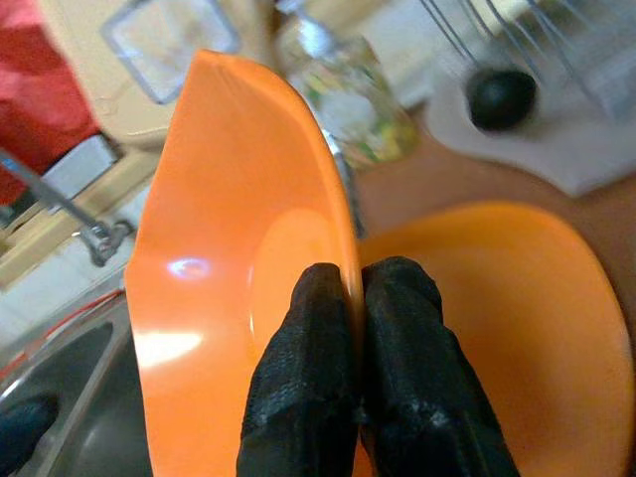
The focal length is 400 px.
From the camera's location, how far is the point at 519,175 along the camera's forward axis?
287 mm

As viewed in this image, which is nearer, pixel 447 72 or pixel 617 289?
pixel 617 289

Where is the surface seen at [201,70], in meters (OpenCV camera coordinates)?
(-0.045, -0.064, 0.154)

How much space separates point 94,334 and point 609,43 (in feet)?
2.403

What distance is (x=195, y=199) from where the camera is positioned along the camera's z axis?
0.724ft

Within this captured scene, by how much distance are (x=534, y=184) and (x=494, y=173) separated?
4.1 cm

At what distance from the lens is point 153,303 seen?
24.3 centimetres

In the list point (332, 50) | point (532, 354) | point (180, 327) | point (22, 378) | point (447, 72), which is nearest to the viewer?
point (532, 354)

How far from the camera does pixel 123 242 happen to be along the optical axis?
0.660 meters

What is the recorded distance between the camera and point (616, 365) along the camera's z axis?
15.6 centimetres

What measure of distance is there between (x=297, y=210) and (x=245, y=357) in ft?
0.307

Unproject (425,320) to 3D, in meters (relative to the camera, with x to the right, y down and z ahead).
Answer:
(0.019, 0.015, 0.069)

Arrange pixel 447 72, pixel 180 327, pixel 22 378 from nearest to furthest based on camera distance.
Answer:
pixel 180 327, pixel 447 72, pixel 22 378

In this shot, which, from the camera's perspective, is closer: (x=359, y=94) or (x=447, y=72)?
(x=359, y=94)

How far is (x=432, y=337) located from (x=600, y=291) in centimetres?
15.7

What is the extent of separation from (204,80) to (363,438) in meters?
0.142

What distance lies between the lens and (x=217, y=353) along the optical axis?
22.7cm

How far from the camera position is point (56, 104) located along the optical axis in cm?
57.8

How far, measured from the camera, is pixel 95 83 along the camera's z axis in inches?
20.54

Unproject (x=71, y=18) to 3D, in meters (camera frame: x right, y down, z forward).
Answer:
(-0.304, -0.268, 0.490)

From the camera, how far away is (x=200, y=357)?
230mm

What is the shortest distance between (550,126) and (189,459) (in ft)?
1.008

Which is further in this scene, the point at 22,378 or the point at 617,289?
the point at 22,378
